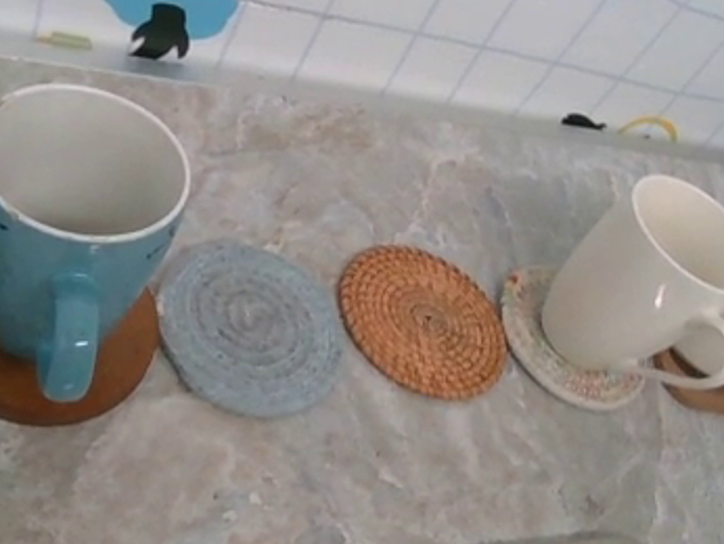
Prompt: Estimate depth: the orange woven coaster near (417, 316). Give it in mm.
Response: Depth: 478 millimetres.

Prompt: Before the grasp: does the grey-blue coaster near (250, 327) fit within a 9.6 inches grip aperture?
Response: Yes

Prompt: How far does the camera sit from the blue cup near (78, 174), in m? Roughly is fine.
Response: 0.35 metres or so.

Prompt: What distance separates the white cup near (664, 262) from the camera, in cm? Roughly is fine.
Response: Roughly 41 centimetres from the viewpoint.

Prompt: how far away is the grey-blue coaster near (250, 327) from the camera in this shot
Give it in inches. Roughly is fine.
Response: Somewhere near 17 inches.

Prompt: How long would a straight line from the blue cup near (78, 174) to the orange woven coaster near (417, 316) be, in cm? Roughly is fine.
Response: My estimate is 22 centimetres.

